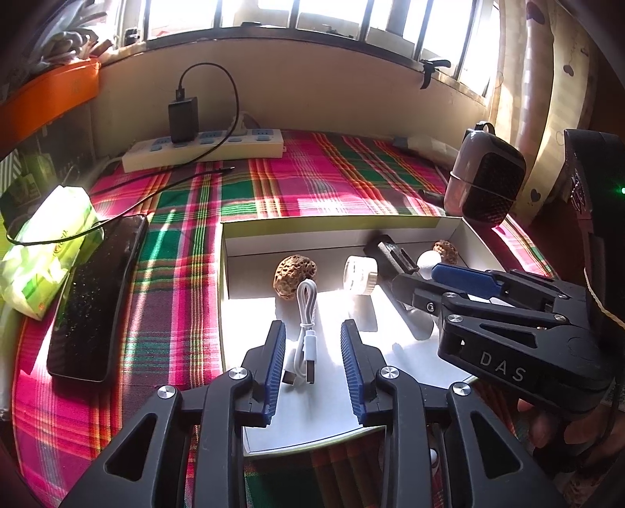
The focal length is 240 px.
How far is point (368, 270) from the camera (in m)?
0.16
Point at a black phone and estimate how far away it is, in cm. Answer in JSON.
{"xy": [109, 265], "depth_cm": 14.6}
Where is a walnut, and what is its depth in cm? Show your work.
Position in the image: (293, 269)
Edges: (275, 290), (310, 259)
Apparent size = √((310 − 275)² + (290 − 259)²) = 47 px
Real size ≈ 3.1 cm
Depth = focal length × real size / apparent size = 240 × 3.1 / 47 = 15.8 cm
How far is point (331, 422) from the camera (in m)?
0.12
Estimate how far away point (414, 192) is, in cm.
32.6
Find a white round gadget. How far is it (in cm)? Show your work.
Position in the image: (359, 274)
Edges: (358, 294), (362, 256)
Apparent size = √((362 − 358)² + (294 − 256)²) = 38 px
Real size ≈ 2.6 cm
Depth = focal length × real size / apparent size = 240 × 2.6 / 38 = 16.4 cm
